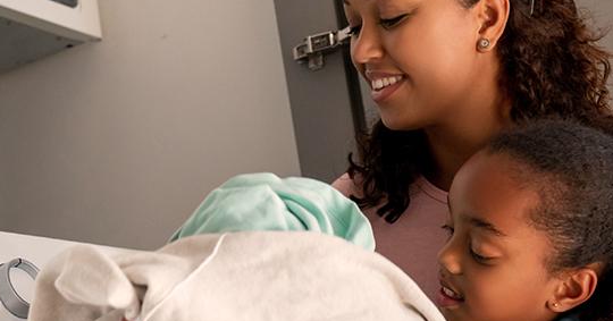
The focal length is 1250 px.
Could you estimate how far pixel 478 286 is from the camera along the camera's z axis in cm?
118

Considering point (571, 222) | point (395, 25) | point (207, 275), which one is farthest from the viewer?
point (395, 25)

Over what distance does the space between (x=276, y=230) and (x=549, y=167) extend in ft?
1.27

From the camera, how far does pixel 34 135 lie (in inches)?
89.4

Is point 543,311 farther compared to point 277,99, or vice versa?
point 277,99

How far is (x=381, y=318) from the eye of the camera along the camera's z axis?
35.4 inches

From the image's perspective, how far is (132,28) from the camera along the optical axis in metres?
2.20

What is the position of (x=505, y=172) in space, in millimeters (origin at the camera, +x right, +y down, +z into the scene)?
(191, 12, 1205)

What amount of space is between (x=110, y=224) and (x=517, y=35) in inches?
34.8

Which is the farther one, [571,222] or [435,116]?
[435,116]

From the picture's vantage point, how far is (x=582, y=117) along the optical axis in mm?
1517

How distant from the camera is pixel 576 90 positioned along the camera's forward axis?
62.0 inches

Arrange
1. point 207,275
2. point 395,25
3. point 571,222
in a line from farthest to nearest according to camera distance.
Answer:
point 395,25 → point 571,222 → point 207,275

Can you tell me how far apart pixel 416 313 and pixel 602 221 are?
0.35 meters

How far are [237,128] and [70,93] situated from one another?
0.37 meters

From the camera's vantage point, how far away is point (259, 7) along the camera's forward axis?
207 centimetres

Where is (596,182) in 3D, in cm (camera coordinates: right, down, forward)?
(28, 2, 122)

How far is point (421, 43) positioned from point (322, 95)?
461mm

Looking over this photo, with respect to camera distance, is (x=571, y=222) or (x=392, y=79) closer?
(x=571, y=222)

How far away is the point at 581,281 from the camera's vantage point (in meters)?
1.21

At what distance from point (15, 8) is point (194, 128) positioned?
35 centimetres

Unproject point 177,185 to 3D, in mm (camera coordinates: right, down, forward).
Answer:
(-217, 42, 2101)

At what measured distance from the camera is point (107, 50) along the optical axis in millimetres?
2227
